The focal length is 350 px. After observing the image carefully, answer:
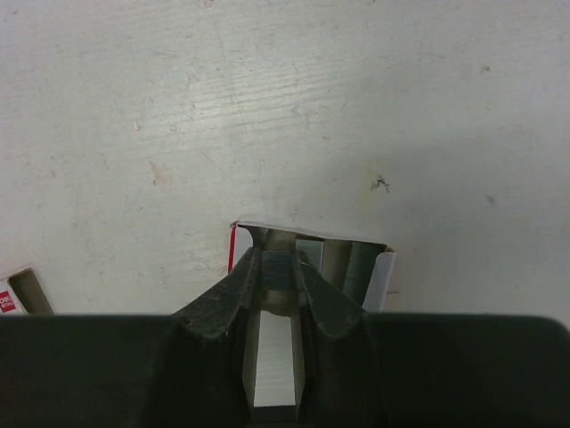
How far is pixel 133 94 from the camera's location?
6.18 inches

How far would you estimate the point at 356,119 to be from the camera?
14.7 centimetres

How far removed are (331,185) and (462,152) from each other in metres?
0.056

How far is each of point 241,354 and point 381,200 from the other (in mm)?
104

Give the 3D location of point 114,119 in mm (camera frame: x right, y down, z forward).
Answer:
(-78, -43, 160)

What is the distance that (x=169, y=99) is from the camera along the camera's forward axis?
6.12 inches

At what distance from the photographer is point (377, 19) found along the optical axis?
0.457ft

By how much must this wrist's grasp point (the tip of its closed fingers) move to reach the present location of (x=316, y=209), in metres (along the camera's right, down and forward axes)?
(0.018, -0.020, 0.007)

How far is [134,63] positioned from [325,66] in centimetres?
8.4

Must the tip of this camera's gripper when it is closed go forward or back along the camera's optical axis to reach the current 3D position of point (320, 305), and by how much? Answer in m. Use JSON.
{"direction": "back", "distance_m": 0.064}

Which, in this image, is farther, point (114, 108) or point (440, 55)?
point (114, 108)

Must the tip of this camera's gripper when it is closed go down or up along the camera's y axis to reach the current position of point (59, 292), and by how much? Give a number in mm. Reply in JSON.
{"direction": "down", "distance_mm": 23}

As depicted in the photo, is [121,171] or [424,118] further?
[121,171]

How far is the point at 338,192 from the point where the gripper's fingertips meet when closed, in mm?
39

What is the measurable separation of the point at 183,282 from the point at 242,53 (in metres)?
0.108

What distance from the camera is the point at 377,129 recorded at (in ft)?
0.482

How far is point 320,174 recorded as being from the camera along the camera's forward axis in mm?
153

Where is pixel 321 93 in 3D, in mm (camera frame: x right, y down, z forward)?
(16, -50, 147)

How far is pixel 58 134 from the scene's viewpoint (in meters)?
0.165

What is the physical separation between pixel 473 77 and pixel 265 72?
0.084m

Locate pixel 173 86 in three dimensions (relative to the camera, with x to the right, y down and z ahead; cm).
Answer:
(-4.9, -5.6, 15.4)

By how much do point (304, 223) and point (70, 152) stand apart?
0.381 ft

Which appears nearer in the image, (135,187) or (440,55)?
(440,55)

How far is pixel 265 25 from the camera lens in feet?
0.475

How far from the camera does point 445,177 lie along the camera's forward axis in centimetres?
14.7
